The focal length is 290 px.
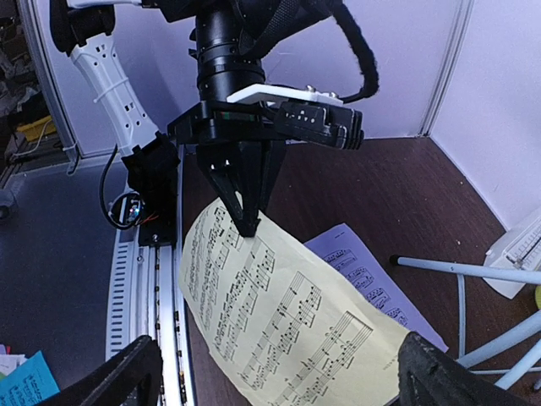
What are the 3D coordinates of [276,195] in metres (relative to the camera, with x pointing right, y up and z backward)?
(0.004, 0.010, -0.566)

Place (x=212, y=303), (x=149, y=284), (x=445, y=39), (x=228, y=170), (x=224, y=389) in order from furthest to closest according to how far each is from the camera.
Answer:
(x=445, y=39)
(x=149, y=284)
(x=224, y=389)
(x=212, y=303)
(x=228, y=170)

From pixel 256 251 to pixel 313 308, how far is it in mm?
65

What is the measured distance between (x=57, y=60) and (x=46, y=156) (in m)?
0.31

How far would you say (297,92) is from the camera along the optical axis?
0.16m

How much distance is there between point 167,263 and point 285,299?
0.973 ft

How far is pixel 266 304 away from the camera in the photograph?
0.23 m

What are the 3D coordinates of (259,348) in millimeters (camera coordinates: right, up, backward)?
(-14, -135, -238)

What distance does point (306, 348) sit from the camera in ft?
0.67

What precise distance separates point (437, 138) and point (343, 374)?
31.84 inches

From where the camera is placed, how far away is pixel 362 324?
17.6 cm

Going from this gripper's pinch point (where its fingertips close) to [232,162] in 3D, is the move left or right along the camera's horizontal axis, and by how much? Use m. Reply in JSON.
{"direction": "left", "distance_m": 0.033}

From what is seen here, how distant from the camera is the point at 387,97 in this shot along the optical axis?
0.71m

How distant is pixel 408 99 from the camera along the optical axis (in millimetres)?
724

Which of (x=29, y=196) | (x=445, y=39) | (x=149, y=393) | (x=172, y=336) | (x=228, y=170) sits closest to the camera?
(x=149, y=393)

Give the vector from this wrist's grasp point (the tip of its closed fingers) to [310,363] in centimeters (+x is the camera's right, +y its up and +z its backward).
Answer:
(2.7, -7.4, -11.0)

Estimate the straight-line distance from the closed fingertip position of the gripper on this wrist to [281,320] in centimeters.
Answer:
13.2

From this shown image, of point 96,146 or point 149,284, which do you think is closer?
point 149,284

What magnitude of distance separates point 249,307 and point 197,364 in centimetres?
18.3

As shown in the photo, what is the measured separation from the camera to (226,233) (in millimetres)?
254

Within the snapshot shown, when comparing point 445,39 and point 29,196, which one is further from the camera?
point 445,39

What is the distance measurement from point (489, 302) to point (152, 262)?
60.9 centimetres

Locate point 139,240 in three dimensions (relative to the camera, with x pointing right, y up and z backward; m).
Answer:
(-0.237, -0.069, -0.460)

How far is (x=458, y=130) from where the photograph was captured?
68.1 cm

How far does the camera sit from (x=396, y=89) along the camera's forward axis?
2.281 ft

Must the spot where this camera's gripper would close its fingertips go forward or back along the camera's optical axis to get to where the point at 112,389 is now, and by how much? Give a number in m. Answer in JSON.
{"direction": "back", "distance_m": 0.033}

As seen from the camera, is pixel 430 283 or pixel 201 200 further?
pixel 201 200
